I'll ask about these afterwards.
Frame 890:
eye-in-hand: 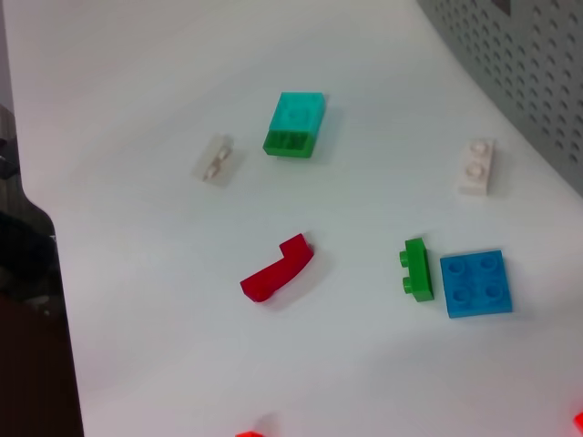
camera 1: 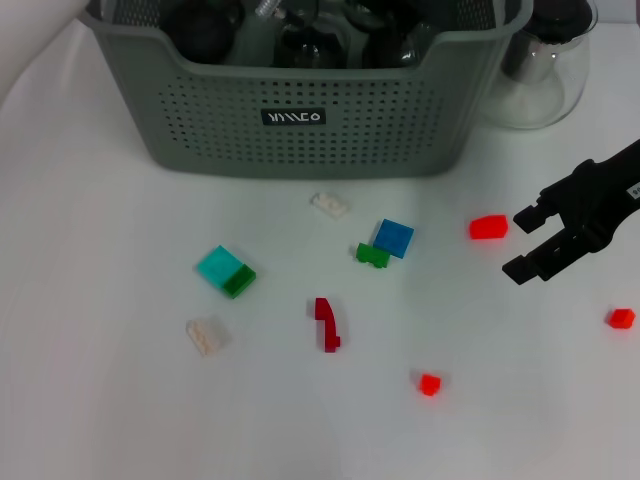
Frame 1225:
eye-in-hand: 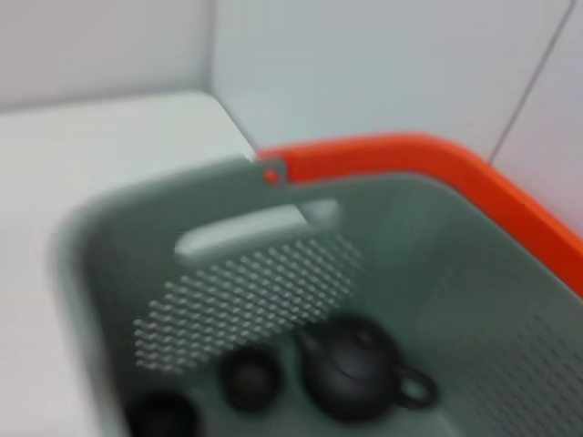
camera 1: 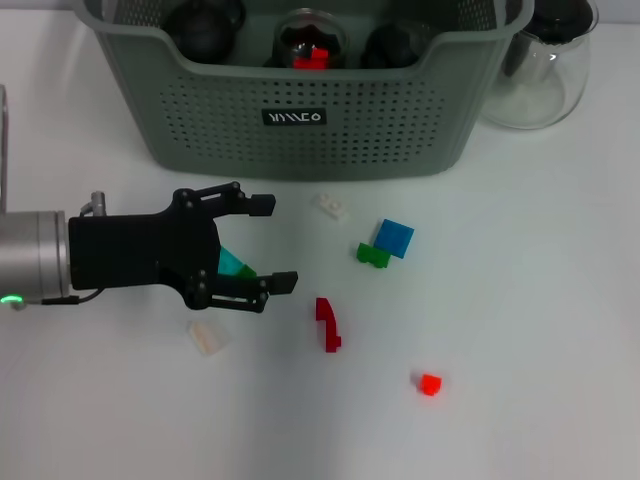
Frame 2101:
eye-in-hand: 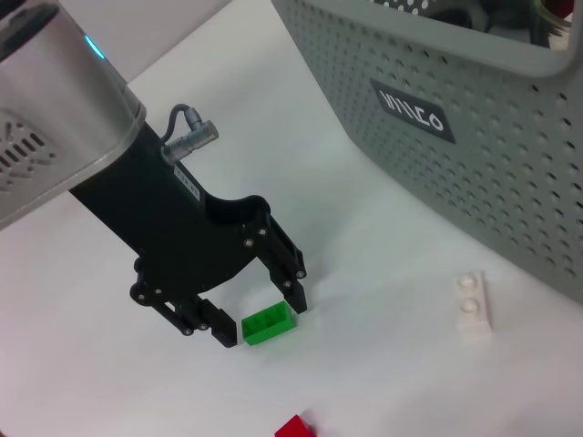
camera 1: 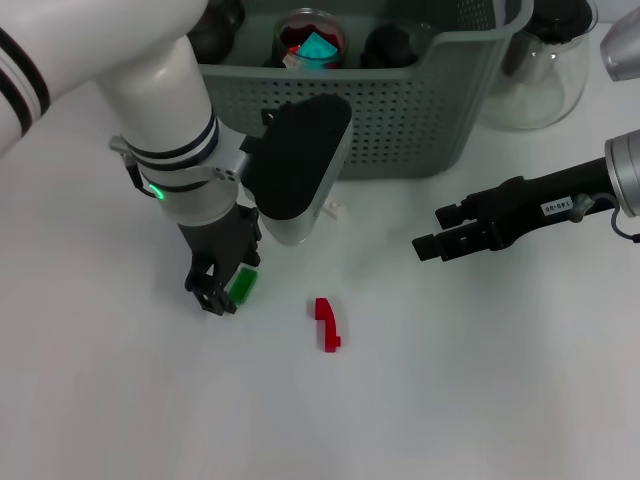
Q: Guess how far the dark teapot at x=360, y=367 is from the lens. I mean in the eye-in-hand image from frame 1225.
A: Seen from the camera, the dark teapot at x=360, y=367 lies at a depth of 38.5 cm.
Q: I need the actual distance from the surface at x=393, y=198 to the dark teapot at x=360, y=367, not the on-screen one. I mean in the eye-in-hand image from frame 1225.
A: The distance of the surface at x=393, y=198 from the dark teapot at x=360, y=367 is about 12.0 cm.
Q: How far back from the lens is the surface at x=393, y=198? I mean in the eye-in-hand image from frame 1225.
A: The surface at x=393, y=198 sits 38.3 cm from the camera.
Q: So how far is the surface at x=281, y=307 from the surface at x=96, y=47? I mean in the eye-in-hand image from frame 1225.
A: The vector from the surface at x=281, y=307 to the surface at x=96, y=47 has a length of 38.5 cm.
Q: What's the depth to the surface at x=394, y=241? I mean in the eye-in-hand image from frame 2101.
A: The estimated depth of the surface at x=394, y=241 from the camera is 35.2 cm.
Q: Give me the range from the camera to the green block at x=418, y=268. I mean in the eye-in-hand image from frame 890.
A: The green block at x=418, y=268 has a depth from the camera of 30.0 cm.
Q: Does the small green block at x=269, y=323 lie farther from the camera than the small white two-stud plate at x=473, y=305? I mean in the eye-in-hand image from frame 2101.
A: Yes
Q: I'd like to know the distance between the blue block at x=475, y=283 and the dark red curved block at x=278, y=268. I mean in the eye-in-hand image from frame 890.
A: A straight line from the blue block at x=475, y=283 to the dark red curved block at x=278, y=268 would be 11.3 cm long.
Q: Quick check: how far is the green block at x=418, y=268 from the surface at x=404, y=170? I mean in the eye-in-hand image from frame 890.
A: The estimated distance from the surface at x=404, y=170 to the green block at x=418, y=268 is 7.4 cm.
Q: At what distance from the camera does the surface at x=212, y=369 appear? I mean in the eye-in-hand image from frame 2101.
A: The surface at x=212, y=369 lies at roughly 35.8 cm from the camera.
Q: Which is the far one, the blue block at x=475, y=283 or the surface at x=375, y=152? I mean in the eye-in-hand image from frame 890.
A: Of the blue block at x=475, y=283 and the surface at x=375, y=152, the one with the larger depth is the surface at x=375, y=152.
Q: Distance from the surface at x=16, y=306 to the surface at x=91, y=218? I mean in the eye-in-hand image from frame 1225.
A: A straight line from the surface at x=91, y=218 to the surface at x=16, y=306 would be 20.0 cm long.
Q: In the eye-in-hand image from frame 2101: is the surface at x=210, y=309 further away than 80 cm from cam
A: No
